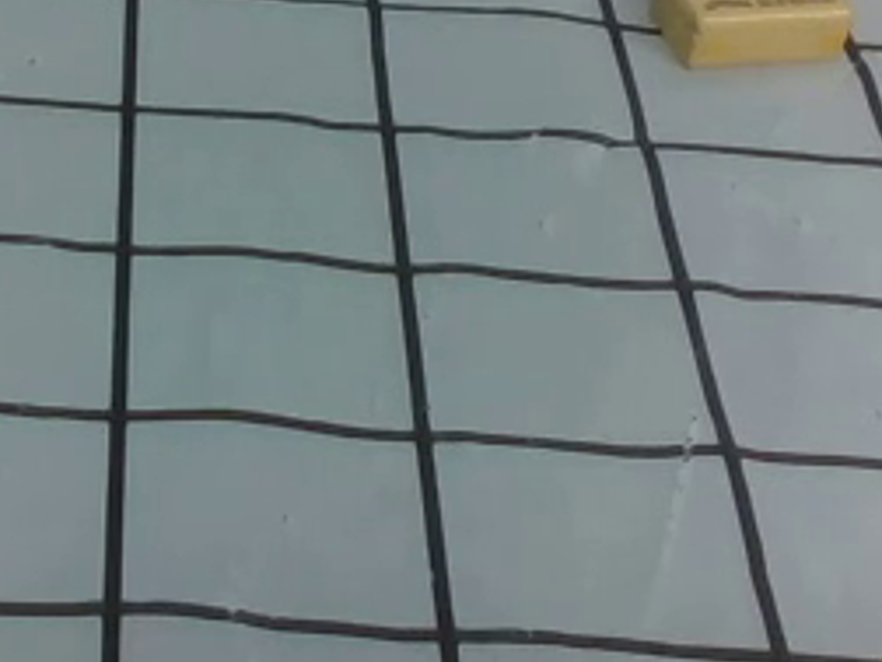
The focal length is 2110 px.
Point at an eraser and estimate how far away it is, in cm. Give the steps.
Position in the image: (754, 5)
Opposite edges: (652, 16), (848, 7)
Apparent span = √((848 - 652)² + (16 - 7)²) = 196 px
True span ≈ 3.7 cm
Depth = focal length × true span / apparent span = 2110 × 3.7 / 196 = 39.8 cm
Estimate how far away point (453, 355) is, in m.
0.344
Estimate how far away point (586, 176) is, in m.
0.383
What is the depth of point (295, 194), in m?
0.371
